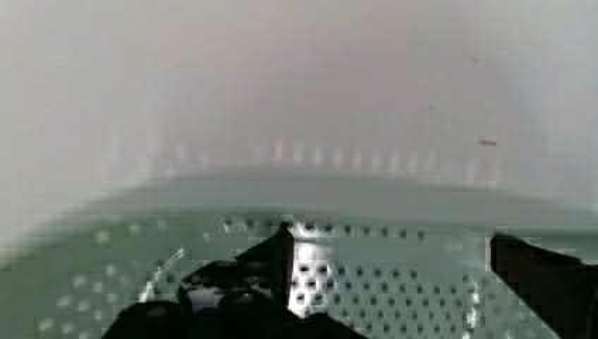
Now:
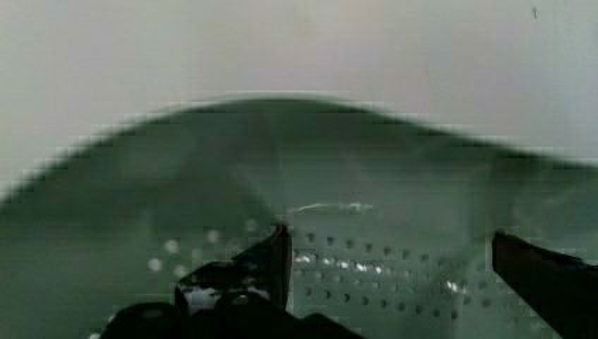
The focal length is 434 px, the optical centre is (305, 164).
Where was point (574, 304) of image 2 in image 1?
on the gripper
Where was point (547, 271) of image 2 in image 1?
on the gripper
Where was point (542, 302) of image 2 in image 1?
on the gripper
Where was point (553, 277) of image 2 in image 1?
on the gripper
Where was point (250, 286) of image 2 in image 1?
on the gripper
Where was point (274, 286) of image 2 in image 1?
on the gripper
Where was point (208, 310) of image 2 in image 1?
on the gripper
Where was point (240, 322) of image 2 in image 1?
on the gripper
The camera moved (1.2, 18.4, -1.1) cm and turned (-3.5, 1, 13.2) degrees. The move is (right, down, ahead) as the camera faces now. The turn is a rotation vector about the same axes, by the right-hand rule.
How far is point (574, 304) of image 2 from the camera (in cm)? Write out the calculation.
Same point in image 1: it moves with the camera, so can't triangulate
Estimated depth ≈ 12.9 cm
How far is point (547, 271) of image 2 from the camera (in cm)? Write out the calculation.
Same point in image 1: it moves with the camera, so can't triangulate
Estimated depth ≈ 13.9 cm
